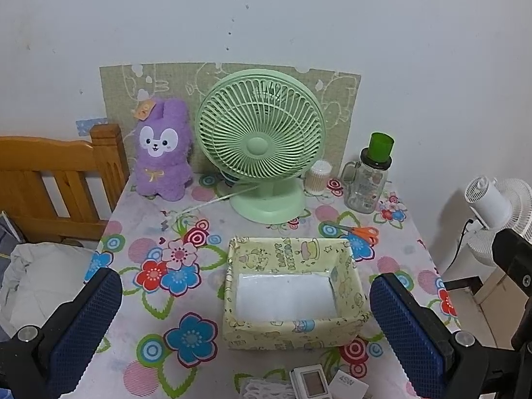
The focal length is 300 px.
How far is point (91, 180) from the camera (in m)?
0.772
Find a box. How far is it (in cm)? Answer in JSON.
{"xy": [277, 282], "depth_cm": 50.4}
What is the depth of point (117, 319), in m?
0.432
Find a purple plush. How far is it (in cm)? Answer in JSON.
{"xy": [163, 135], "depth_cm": 62.2}
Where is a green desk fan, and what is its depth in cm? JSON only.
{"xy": [258, 124], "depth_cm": 44.7}
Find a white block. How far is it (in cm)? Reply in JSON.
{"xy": [347, 390], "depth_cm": 33.0}
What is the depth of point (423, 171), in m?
0.782
